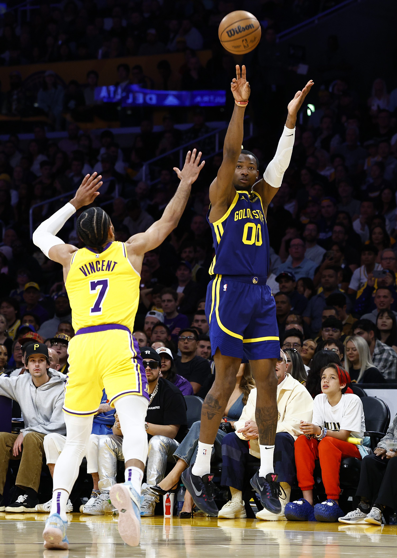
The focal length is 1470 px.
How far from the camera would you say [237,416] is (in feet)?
50.0

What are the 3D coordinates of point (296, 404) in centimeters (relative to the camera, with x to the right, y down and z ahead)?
(95, 121, 1419)

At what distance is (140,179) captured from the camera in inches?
1193

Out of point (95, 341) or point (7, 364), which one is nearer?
point (95, 341)

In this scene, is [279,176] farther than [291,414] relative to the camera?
No

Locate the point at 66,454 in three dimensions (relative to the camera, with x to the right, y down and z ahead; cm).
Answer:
(-84, 112, 936)

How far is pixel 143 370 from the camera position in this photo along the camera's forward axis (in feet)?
30.9

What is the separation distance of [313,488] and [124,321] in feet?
15.9

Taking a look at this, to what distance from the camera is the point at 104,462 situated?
14.7 meters

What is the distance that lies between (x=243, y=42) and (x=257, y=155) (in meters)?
16.2

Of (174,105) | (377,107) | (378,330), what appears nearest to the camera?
(378,330)

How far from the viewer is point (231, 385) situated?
34.7ft

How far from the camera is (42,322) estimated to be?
2356cm

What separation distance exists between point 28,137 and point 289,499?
21.9m

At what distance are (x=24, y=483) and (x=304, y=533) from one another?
4726mm

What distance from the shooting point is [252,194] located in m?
11.0

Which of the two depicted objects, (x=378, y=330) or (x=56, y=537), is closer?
(x=56, y=537)

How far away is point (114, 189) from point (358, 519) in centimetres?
1787

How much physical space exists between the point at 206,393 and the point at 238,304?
22.6 feet

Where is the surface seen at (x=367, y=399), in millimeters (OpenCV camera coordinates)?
(1699, 1217, 14742)

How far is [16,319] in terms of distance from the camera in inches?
912

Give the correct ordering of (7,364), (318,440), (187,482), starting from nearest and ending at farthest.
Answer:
(187,482) → (318,440) → (7,364)

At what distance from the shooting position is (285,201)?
25.3 meters
